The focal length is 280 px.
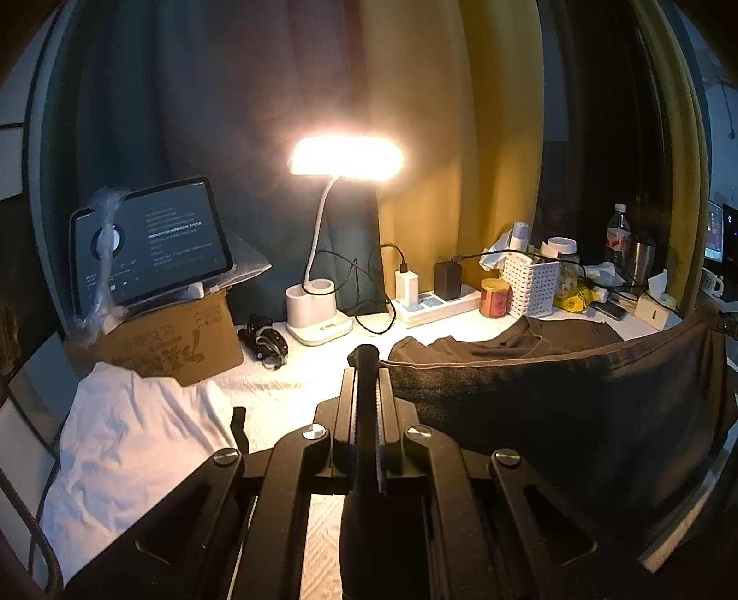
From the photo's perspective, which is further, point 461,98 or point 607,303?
point 607,303

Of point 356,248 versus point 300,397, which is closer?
point 300,397

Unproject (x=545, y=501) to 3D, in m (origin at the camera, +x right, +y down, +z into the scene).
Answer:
(0.043, 0.047, 0.045)

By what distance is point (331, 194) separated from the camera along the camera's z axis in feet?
1.358

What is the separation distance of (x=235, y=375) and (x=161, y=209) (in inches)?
10.32

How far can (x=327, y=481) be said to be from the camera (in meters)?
0.064

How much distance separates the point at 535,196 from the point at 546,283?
6.49 inches

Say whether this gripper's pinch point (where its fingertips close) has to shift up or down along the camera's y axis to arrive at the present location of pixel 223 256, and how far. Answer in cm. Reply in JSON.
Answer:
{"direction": "up", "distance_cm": 9.9}

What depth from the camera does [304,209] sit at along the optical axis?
41.1 cm

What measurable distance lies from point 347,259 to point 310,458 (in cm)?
43.5

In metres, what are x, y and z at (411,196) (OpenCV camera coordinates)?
(0.074, -0.180, 0.442)

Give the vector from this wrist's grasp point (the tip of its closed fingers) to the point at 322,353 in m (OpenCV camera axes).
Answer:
(-0.068, 0.039, 0.295)

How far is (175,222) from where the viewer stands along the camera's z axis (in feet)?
1.015

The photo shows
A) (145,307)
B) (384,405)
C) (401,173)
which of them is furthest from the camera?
(401,173)

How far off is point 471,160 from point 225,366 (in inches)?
21.24

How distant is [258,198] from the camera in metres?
0.383

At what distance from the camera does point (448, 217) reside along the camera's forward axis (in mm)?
466

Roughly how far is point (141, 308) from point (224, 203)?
0.199 m

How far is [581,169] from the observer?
73.8 cm

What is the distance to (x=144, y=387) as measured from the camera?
246mm

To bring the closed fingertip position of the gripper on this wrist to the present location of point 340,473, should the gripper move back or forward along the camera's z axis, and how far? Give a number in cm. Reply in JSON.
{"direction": "back", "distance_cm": 6.5}

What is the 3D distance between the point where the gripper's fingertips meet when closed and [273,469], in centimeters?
7.5

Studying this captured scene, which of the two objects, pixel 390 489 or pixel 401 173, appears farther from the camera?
pixel 401 173

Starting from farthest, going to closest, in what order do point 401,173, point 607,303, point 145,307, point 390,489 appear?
1. point 607,303
2. point 401,173
3. point 145,307
4. point 390,489

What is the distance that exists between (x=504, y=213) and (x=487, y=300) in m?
0.170

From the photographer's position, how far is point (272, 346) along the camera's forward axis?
0.398m

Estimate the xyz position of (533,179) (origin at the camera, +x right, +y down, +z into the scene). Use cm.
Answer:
(30.3, -22.9, 41.5)
